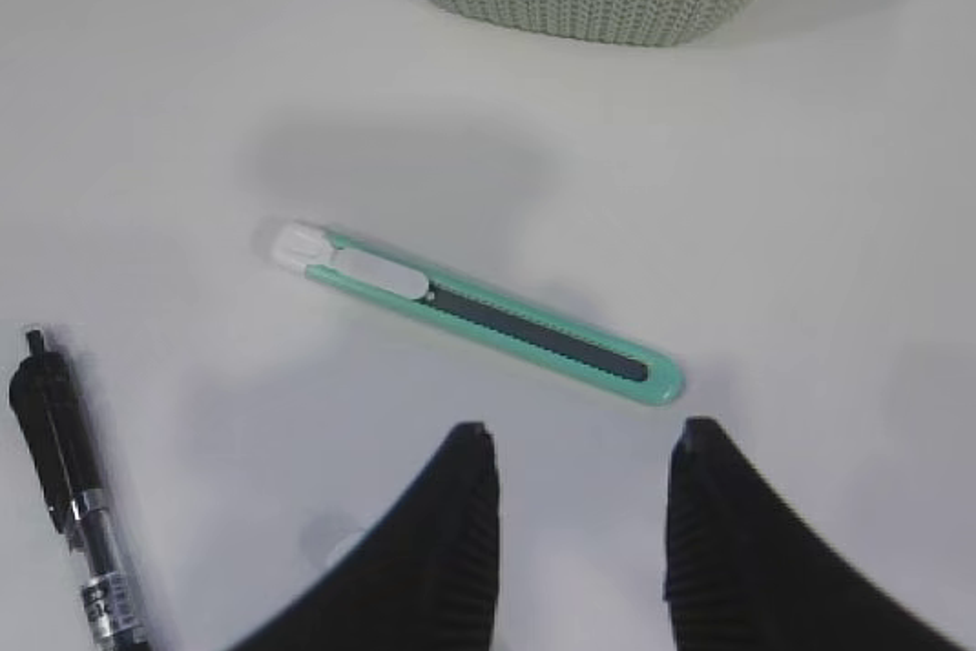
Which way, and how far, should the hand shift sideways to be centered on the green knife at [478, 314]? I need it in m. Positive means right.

-0.03

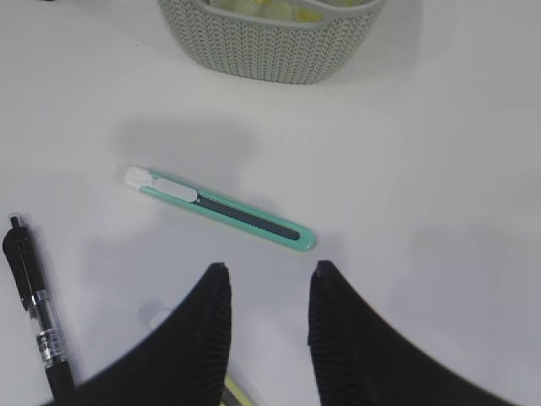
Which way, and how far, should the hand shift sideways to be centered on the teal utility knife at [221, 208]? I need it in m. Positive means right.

-0.03

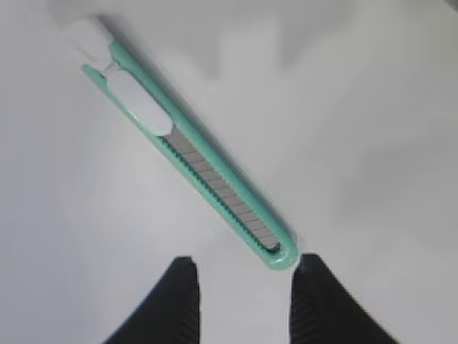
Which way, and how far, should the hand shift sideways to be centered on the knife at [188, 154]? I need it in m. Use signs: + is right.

-0.02

